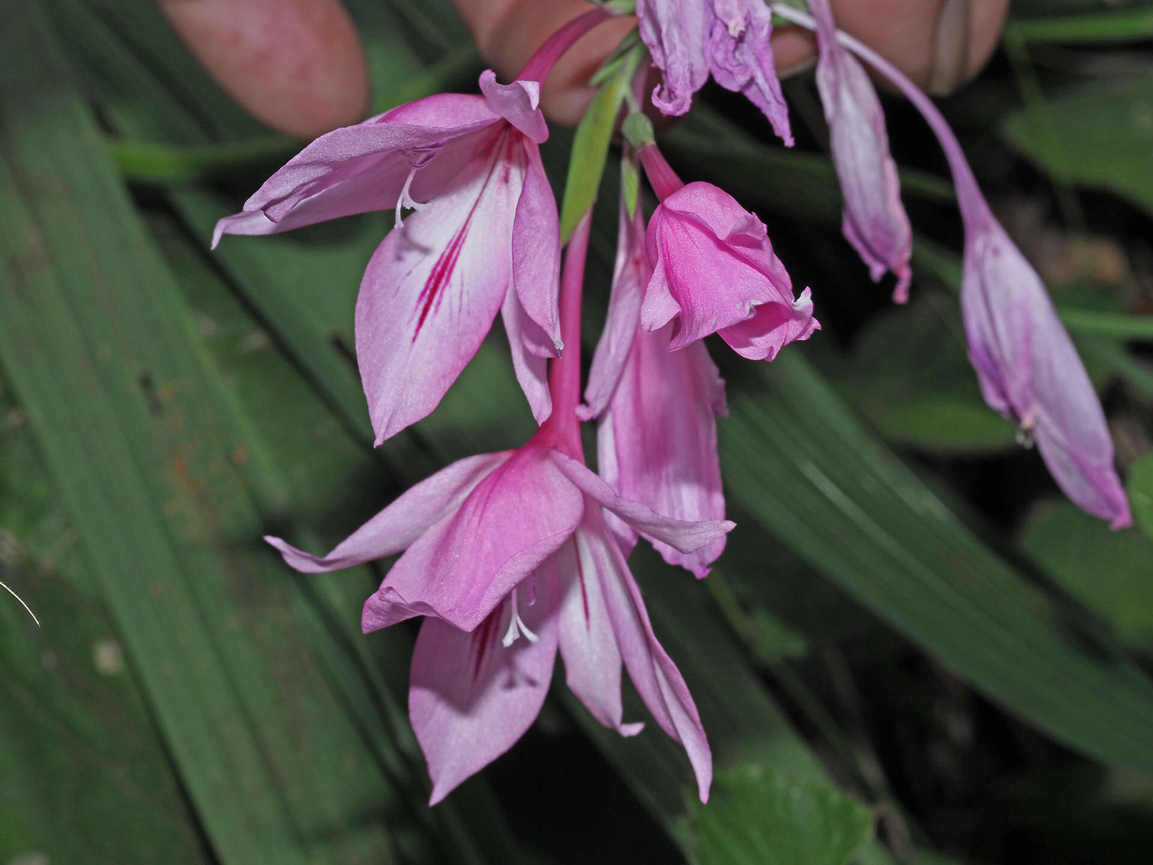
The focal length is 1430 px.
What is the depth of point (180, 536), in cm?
21.6
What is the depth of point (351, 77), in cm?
21.6
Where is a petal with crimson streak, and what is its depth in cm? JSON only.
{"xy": [437, 288], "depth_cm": 14.5}
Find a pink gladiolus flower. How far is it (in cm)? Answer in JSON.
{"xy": [516, 591], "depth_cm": 14.4}
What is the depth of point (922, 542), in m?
0.21
